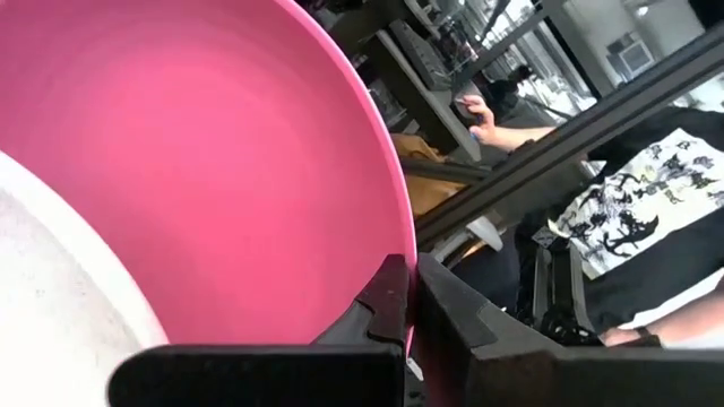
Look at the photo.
Tell me the distance between the camera and the person seen at column 634, row 226. Reply in plain English.

About 625 millimetres from the camera.

Tell me the distance between the camera and point column 203, row 327. Reply in plain English.

About 144 millimetres from the camera.

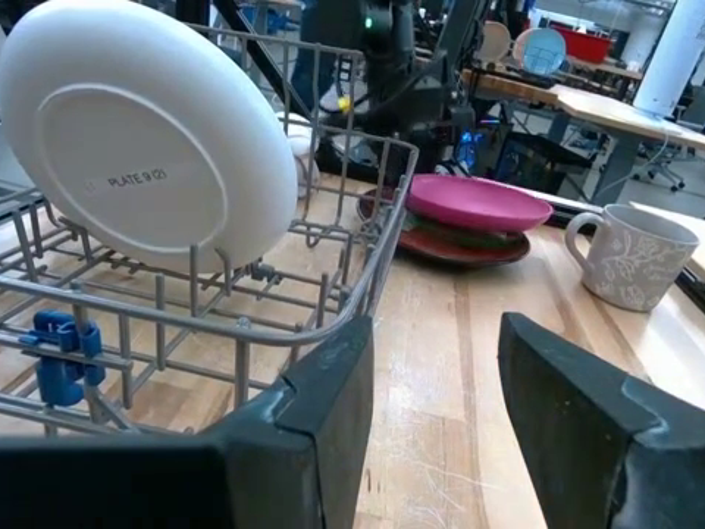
Tell me the distance between the camera and the pale green plate seen at column 466, row 228. Reply in plain English.

About 507 millimetres from the camera.

Tell me the distance between the camera and point column 334, row 415. Reply in plain English.

About 68 millimetres from the camera.

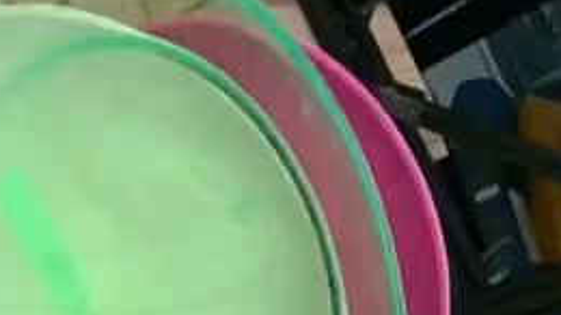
Tell me the distance between the camera and point column 305, row 1. Reply in plain English.

About 651 millimetres from the camera.

Tell me the distance between the camera and point column 29, row 102. Reply in plain English.

About 162 millimetres from the camera.

